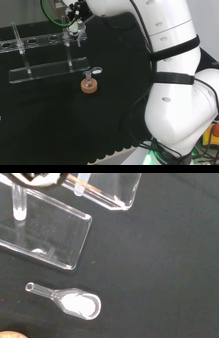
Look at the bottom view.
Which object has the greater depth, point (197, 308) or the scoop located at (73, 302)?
Point (197, 308)

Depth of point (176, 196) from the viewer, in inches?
Around 17.5 inches

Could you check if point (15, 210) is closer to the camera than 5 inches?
No

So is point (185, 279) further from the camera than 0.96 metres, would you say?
No

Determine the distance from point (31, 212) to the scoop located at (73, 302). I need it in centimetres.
Around 14.8 centimetres

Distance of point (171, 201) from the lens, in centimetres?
Around 43.6 centimetres

